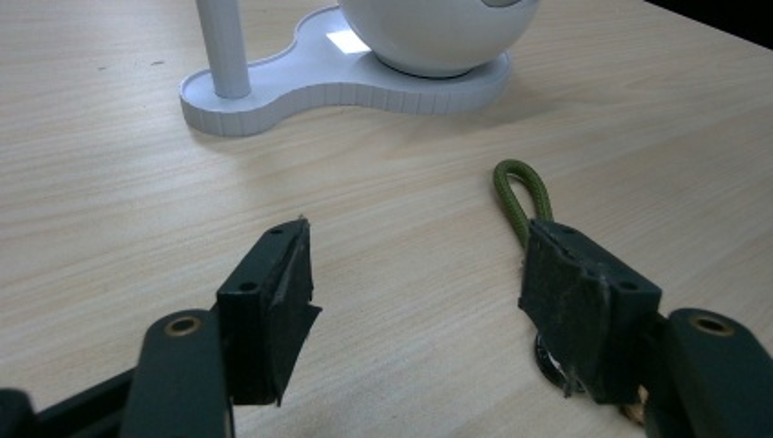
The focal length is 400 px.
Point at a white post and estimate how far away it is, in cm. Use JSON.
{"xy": [234, 72], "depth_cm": 21.4}
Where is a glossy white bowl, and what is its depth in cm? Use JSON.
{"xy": [432, 39], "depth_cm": 22.7}
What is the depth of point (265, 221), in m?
0.177
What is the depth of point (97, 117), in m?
0.215
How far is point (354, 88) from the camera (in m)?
0.250
